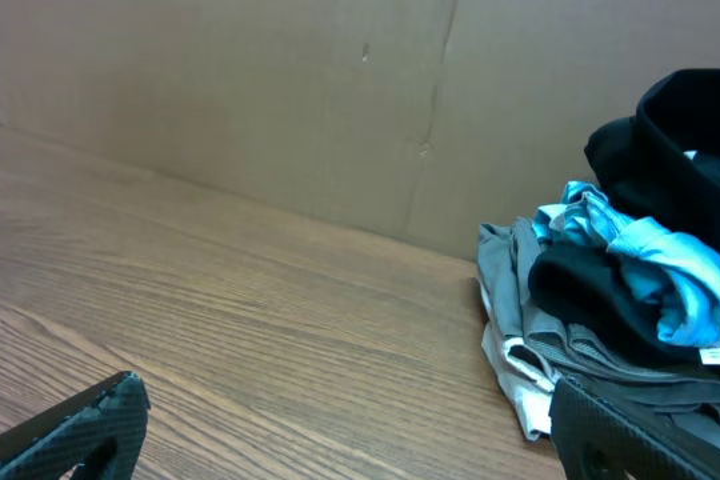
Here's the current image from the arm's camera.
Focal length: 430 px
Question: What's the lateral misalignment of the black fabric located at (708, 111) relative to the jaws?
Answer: 27.8 cm to the right

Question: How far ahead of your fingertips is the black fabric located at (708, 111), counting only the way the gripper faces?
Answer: 27.4 cm

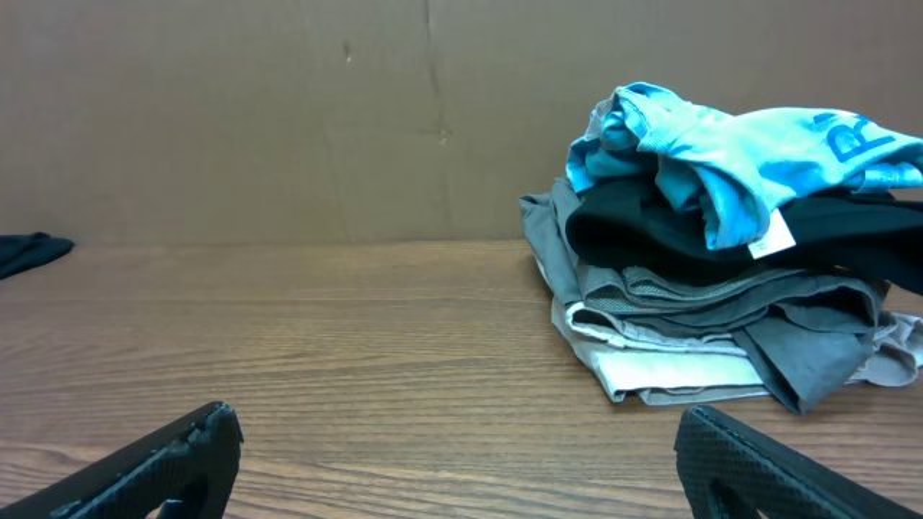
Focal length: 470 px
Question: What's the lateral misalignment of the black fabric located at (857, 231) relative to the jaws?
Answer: 24.8 cm to the right

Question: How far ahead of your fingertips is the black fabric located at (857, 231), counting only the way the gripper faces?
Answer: 20.0 cm

